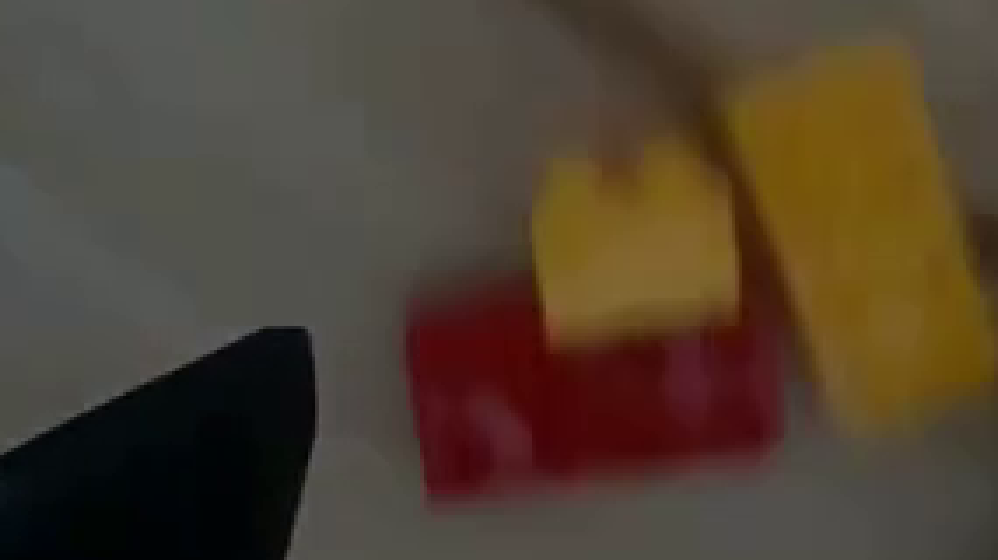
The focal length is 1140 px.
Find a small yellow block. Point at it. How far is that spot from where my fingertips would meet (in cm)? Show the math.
Where the fingertips would meet: at (711, 370), depth ≈ 10.9 cm
Small yellow block: at (835, 134), depth ≈ 19.2 cm
Ahead = object depth - fingertip depth = 19.2 - 10.9 = 8.3 cm
Right of the fingertips ≈ 2.9 cm
Down from the fingertips ≈ -2.6 cm
Total distance = √(ahead² + right² + down²) = √(8.3² + 2.9² + (-2.6)²) = 9.2 cm
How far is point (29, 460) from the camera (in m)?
0.08
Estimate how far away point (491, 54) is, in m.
0.20
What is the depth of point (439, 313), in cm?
20.9
